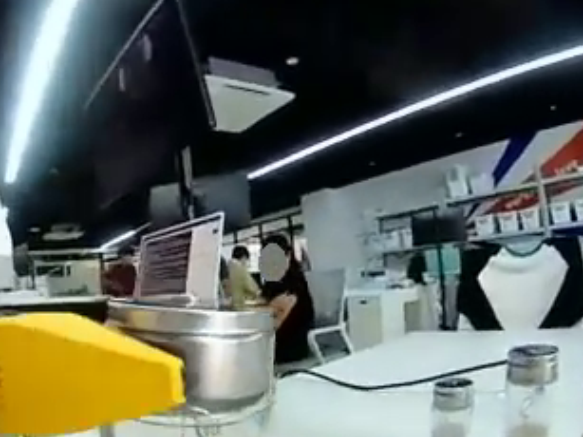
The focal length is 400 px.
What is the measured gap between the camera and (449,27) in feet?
9.644

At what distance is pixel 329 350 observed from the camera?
2.153 metres

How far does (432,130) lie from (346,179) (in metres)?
1.485

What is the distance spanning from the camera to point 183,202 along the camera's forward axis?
97.0 centimetres

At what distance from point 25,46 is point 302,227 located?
16.138 feet

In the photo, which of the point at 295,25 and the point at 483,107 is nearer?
the point at 295,25

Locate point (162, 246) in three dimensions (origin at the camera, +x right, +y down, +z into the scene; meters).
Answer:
(-0.320, 0.066, 0.957)

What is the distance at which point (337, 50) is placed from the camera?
10.673 feet

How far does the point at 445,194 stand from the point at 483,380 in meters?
5.022

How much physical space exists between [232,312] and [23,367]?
0.150 ft

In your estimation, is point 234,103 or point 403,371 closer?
point 403,371

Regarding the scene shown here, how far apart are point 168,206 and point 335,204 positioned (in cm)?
433.0

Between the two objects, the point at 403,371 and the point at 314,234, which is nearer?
the point at 403,371

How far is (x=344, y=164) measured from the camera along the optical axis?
5804 millimetres

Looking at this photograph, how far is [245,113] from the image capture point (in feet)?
11.867

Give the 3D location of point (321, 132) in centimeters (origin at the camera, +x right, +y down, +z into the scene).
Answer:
(40.2, -105.3, 484.4)

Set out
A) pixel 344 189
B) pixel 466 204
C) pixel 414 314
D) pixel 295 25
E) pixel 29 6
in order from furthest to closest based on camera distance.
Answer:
pixel 344 189
pixel 466 204
pixel 414 314
pixel 295 25
pixel 29 6

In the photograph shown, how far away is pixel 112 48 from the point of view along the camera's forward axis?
2655 millimetres

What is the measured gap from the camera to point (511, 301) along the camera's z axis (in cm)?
111.6

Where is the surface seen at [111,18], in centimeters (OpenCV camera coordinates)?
(-112.4, -144.3, 232.7)

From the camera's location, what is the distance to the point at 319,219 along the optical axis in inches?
252.81

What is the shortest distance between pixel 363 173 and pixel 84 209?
13.323 feet

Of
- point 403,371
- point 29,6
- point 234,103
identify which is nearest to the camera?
point 403,371
